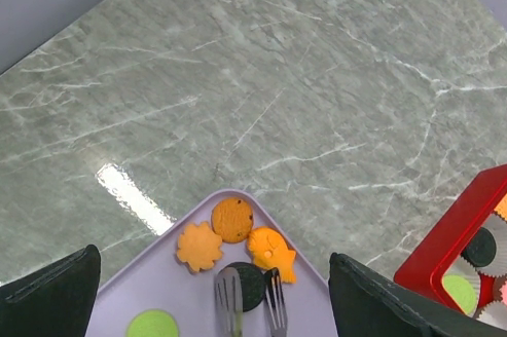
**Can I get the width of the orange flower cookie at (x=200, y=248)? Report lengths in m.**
0.041m

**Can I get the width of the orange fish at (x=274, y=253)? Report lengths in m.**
0.034m

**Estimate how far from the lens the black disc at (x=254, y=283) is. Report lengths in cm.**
36.9cm

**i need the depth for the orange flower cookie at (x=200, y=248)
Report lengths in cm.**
36.4cm

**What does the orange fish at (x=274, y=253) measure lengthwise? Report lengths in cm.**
5.2cm

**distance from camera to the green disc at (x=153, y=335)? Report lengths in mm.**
346mm

